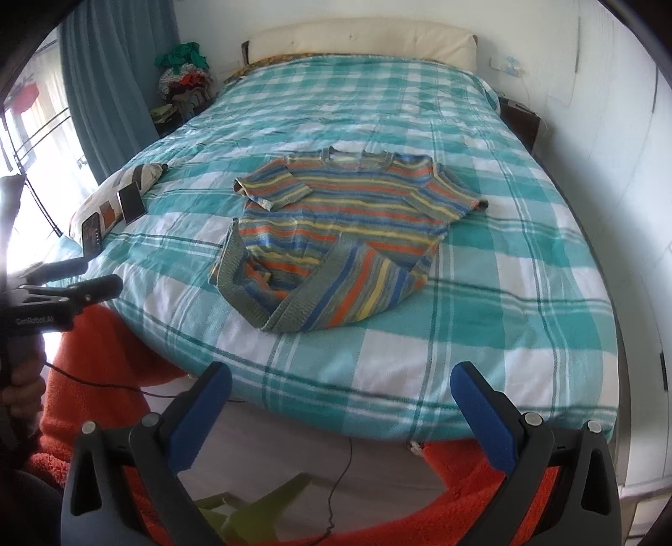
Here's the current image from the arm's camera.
What's the distance to pixel x=557, y=306 from the camera position? Use a full sentence.
The camera is separated from pixel x=557, y=306 by 28.8 cm.

Is the teal checked bed cover at pixel x=525, y=261 more distant from the camera than 64 cm? (Y/N)
N

Along the viewing direction, how far away is pixel x=368, y=137? Use a full sentence.
Measured from the camera, pixel x=368, y=137 is 63.3 cm away.

need distance the small striped sweater at pixel x=336, y=235 to the teal checked bed cover at pixel x=525, y=261
Use a full sentence.
The Euclidean distance from the small striped sweater at pixel x=336, y=235 to the teal checked bed cover at pixel x=525, y=261 measures 31.9 cm.

